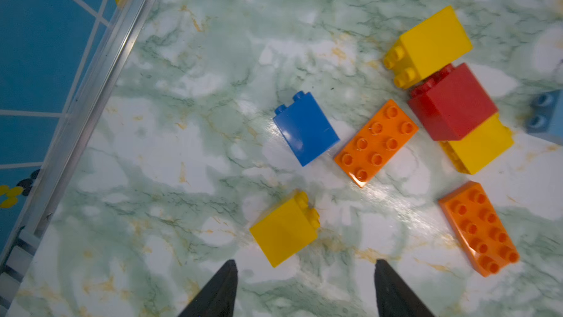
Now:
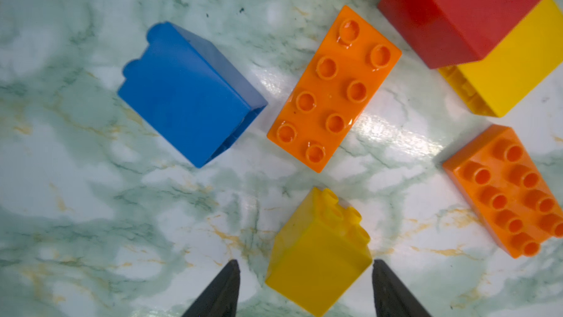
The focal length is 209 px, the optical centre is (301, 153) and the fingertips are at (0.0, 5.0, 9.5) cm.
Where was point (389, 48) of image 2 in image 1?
[412, 125]
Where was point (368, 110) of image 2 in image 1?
[396, 157]
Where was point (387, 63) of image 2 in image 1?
[410, 132]
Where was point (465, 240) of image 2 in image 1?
[451, 260]
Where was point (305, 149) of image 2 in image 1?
[357, 171]
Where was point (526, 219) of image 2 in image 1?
[490, 245]
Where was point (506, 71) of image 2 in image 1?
[475, 149]
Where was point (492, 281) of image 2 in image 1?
[470, 298]
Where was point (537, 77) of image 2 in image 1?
[492, 156]
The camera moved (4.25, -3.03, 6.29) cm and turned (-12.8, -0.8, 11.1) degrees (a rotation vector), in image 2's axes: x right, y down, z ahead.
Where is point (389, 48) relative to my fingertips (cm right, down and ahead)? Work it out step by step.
Same point in image 1: (412, 125)
Lens distortion: small
With the camera's turn undone = (412, 125) rotated by (12.8, 0.8, -11.1) degrees = (411, 52)
Shift in x = 411 − 389 = 22 px
Pixels from centre = 411 − 301 = 110 px
Depth = (focal length × move right − pixels from centre × move ahead) / shift = (209 × 4.25 − 110 × 6.29) / 22 = (888.25 − 691.9) / 22 = 196.35 / 22 = 8.9 cm
Right of the camera ≈ 3.7 cm
Down from the camera ≈ -4.1 cm
Offset = (right, down, depth) − fingertips = (3.7, -4.1, 8.9) − (0.0, 5.0, 9.5) = (3.7, -9.1, -0.6) cm
Between the fingers? no
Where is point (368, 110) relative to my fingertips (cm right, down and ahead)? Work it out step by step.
Same point in image 1: (396, 157)
Lens distortion: small
With the camera's turn undone = (396, 157) rotated by (12.8, 0.8, -11.1) degrees = (397, 90)
Shift in x = 397 − 368 = 29 px
Pixels from centre = 397 − 301 = 96 px
Depth = (focal length × move right − pixels from centre × move ahead) / shift = (209 × 4.25 − 96 × 6.29) / 29 = (888.25 − 603.84) / 29 = 284.41 / 29 = 9.8 cm
Right of the camera = (x − centre x) × depth / focal length = (368 − 301) × 9.8 / 209 = 3.1 cm
Down from the camera = (y − centre y) × depth / focal length = (110 − 153) × 9.8 / 209 = -2.0 cm
Offset = (right, down, depth) − fingertips = (3.1, -2.0, 9.8) − (0.0, 5.0, 9.5) = (3.1, -7.0, 0.3) cm
Between the fingers? no
